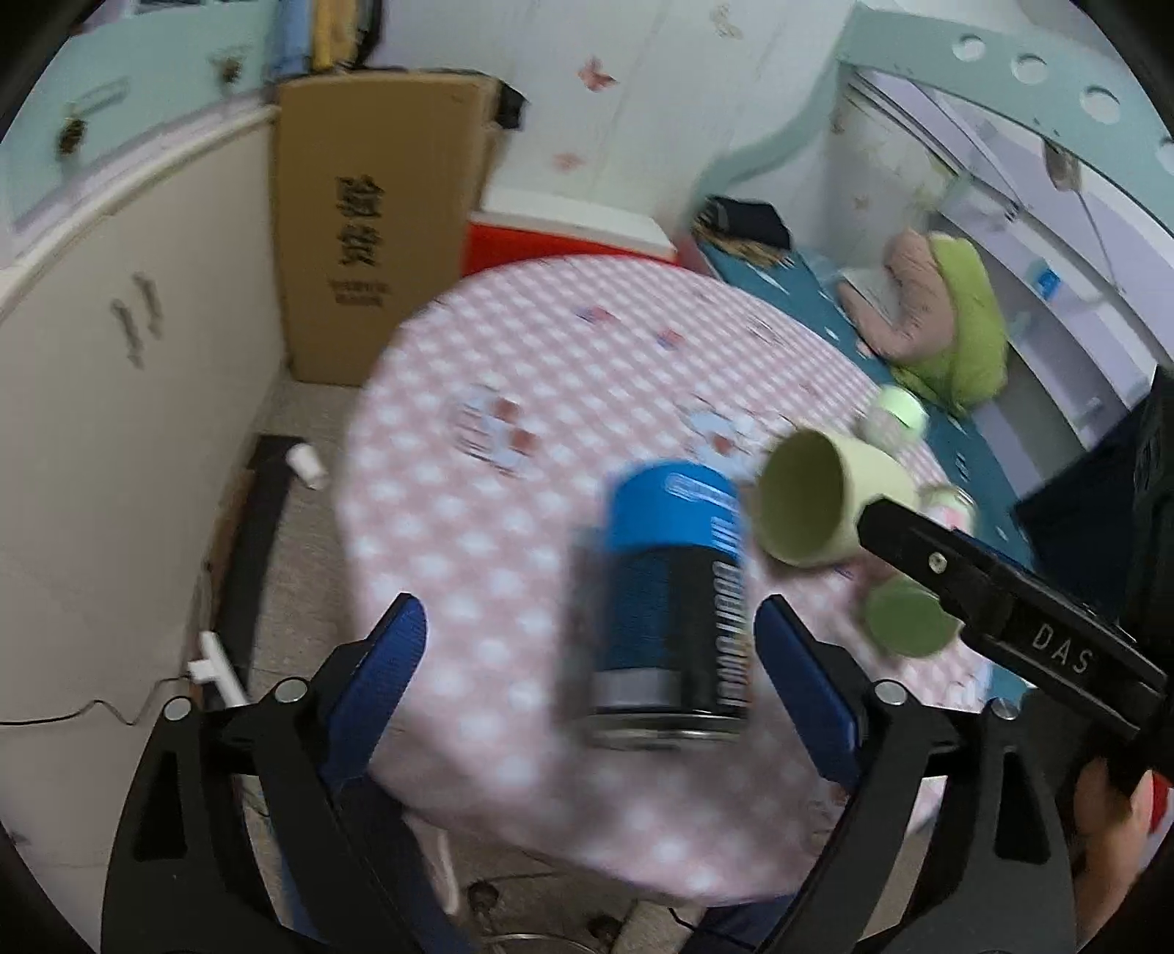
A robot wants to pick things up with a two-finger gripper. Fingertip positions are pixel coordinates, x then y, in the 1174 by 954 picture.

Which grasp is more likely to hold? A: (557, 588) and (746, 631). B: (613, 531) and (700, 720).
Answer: A

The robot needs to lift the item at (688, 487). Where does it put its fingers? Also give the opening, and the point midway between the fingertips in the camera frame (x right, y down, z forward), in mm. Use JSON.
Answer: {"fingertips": [[558, 595], [747, 618]], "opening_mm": 86, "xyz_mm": [30, 54, 178]}

